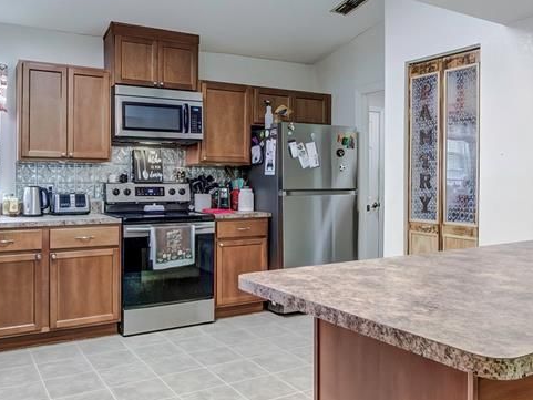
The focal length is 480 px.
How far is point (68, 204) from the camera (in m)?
3.852
